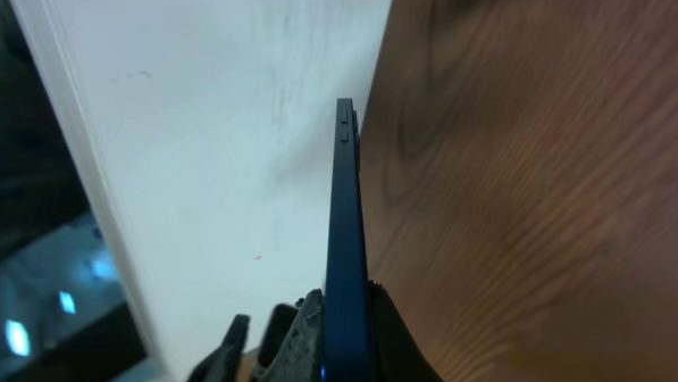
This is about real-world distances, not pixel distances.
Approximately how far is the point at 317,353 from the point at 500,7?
371mm

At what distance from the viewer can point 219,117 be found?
1.399 ft

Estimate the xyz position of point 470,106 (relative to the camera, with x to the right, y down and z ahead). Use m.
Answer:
(0.143, -0.092, 0.398)

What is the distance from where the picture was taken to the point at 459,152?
0.427m

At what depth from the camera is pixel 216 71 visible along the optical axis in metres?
0.389

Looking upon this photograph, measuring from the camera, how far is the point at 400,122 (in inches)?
19.55

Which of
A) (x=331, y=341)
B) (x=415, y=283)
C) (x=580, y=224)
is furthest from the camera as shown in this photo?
(x=415, y=283)

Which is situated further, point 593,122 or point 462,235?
point 462,235

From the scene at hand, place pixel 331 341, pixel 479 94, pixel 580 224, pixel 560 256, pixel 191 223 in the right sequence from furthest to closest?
pixel 191 223, pixel 479 94, pixel 560 256, pixel 580 224, pixel 331 341

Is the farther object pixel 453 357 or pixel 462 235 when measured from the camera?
pixel 453 357

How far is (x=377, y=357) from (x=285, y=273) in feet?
2.216

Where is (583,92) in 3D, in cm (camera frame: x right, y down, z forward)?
(20.3, -8.2, 30.3)

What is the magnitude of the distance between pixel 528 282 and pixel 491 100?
0.199 metres

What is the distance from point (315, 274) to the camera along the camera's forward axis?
78.3 centimetres

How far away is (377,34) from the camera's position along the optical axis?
1.553 ft

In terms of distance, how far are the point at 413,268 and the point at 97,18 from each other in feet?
1.585

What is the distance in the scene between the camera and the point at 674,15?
0.804ft

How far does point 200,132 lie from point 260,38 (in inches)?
5.01

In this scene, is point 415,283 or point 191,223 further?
point 415,283

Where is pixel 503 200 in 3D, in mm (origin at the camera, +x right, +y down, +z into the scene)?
(177, 10, 395)

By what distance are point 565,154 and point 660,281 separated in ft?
0.409

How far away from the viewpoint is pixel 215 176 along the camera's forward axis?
0.478m

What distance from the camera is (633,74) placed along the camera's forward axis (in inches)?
10.68
